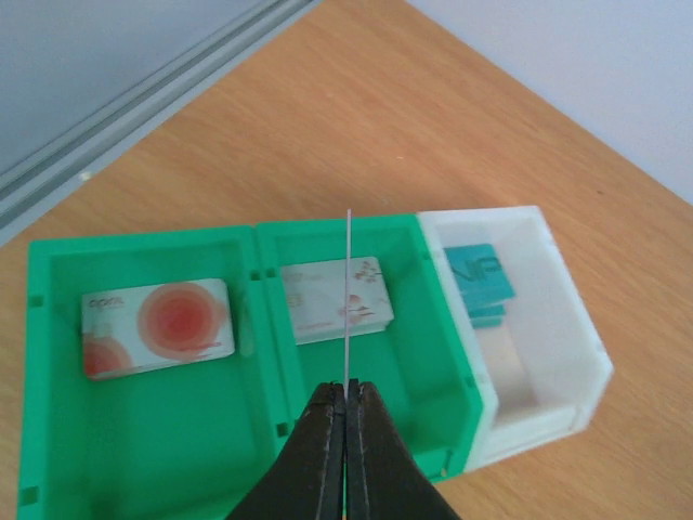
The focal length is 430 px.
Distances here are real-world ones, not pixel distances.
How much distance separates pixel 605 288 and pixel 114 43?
534mm

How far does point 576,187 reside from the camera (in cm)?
50.7

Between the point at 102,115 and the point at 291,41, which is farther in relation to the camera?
the point at 291,41

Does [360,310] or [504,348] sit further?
[504,348]

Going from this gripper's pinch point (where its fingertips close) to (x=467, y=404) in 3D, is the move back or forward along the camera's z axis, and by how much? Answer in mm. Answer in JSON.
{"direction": "forward", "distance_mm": 168}

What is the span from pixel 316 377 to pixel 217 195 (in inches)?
6.71

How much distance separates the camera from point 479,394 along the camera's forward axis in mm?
263

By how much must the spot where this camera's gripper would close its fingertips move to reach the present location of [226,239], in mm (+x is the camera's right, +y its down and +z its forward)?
(-72, -44, 164)

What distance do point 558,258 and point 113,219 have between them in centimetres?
34.9

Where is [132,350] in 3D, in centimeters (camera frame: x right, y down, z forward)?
(-13.5, 6.0, 27.0)

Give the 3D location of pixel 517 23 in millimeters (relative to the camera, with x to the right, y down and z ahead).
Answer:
(218, -292, 525)

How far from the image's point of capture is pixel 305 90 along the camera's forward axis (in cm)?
44.1

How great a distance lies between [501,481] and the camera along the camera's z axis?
0.326 metres

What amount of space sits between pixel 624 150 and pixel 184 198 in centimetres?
56.4

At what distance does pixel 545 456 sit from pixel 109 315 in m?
0.350

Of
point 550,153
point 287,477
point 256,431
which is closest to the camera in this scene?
point 287,477

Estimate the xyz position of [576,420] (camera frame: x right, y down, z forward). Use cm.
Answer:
(17.8, 12.5, 32.0)

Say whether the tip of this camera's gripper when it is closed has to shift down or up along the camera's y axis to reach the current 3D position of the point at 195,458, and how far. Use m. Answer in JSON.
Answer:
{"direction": "down", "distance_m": 0.096}

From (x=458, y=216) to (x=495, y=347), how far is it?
0.130m

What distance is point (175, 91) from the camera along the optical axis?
0.404 metres

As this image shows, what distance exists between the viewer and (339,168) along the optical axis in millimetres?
409

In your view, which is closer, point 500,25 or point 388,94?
point 388,94

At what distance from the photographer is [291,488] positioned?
5.5 cm

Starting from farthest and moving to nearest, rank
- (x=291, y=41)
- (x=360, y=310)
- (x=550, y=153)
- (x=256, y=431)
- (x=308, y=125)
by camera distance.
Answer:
(x=550, y=153) > (x=291, y=41) > (x=308, y=125) > (x=360, y=310) > (x=256, y=431)

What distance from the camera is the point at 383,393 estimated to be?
12.81 inches

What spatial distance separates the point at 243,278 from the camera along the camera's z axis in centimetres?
25.6

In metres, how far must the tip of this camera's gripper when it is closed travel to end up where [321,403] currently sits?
0.016
